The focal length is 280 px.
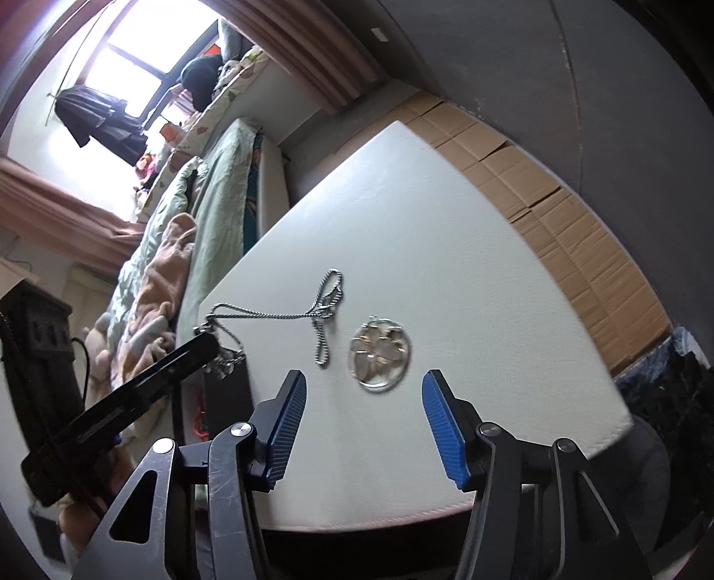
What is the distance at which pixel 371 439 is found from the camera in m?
0.17

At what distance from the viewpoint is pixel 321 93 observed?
1191mm

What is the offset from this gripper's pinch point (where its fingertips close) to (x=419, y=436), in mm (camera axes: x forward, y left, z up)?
(25, -35, -43)

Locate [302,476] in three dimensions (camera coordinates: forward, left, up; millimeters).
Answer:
(195, 49, -142)

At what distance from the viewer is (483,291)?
0.527 feet

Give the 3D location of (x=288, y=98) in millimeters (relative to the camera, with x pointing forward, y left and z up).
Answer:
(1272, 440, 1267)

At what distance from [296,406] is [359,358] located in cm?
11.1

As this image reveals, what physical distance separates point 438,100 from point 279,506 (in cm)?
137.6

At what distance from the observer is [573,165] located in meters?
0.44

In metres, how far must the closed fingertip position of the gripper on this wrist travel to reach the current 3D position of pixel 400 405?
0.06

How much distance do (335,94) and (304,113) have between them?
11.40 inches

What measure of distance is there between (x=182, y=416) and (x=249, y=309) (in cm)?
16.6

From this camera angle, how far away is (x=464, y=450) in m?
0.07

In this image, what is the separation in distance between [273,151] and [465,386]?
1.59 meters

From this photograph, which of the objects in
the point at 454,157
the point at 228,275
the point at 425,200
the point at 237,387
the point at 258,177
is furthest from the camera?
the point at 258,177

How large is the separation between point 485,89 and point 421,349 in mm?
831

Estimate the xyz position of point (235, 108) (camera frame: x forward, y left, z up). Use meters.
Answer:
(1.207, 0.758, 1.200)

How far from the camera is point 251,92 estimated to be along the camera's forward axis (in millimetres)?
1156

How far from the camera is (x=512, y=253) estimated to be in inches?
6.05

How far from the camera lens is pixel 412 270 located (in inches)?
7.87

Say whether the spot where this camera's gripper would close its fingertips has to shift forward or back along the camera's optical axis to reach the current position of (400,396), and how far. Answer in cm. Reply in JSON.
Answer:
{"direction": "forward", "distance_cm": 4.4}

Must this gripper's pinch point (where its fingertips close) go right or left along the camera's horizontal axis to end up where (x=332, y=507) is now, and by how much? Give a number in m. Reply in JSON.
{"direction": "left", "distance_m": 0.023}

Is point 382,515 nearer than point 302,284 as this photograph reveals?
Yes

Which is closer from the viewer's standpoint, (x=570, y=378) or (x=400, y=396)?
(x=570, y=378)

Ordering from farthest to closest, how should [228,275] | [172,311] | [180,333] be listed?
1. [172,311]
2. [180,333]
3. [228,275]

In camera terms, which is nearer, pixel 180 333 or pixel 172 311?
pixel 180 333

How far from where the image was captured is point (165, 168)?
4.389 feet
